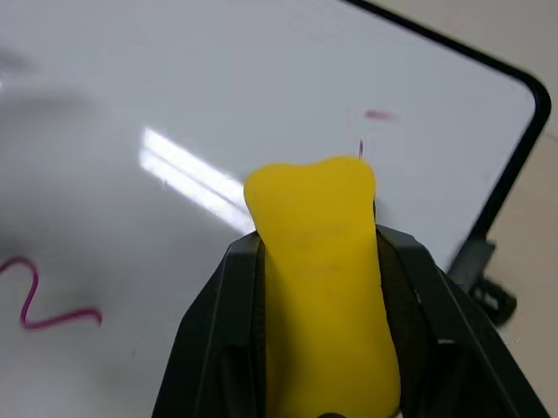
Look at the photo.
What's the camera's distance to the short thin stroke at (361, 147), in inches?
5.2 inches

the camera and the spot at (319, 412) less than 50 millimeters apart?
no

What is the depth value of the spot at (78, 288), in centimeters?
12.2 centimeters

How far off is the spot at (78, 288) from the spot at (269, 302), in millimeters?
72 millimeters

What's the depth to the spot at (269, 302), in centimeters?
8.9 centimeters

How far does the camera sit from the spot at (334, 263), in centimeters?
9.1 centimeters

